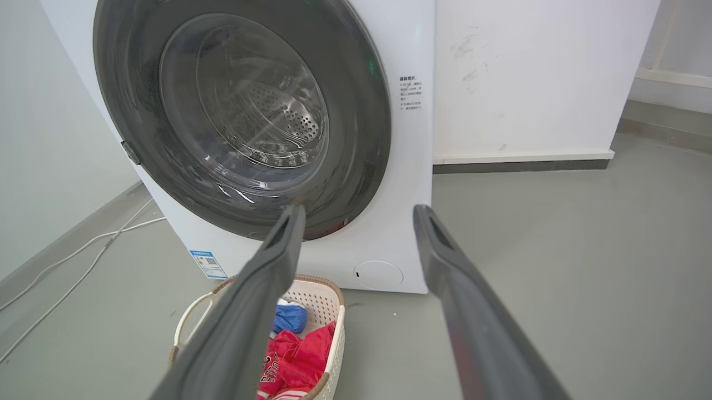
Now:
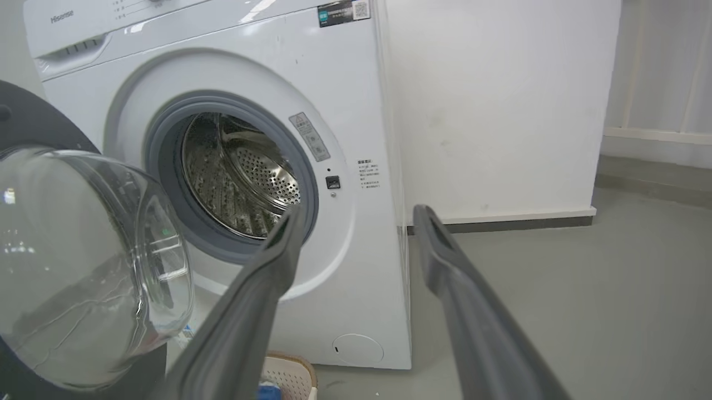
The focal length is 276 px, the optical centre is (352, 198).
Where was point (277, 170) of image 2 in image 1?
[289, 102]
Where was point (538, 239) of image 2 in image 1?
[552, 180]
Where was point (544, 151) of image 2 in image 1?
[573, 88]
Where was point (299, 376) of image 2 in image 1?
[324, 297]
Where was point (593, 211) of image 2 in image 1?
[610, 154]
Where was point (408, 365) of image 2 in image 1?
[425, 290]
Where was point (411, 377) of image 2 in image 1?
[426, 300]
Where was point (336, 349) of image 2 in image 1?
[357, 274]
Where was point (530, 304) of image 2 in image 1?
[542, 240]
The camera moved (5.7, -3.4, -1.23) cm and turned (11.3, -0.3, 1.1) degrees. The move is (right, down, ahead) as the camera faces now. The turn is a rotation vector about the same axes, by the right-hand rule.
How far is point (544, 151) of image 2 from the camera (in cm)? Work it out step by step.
Same point in image 1: (573, 88)
Lens distortion: too large to triangulate
Estimated depth ≈ 91.0 cm
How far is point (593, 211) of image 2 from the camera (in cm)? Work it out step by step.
Same point in image 1: (610, 154)
Lens distortion: too large to triangulate
Estimated depth ≈ 96.2 cm
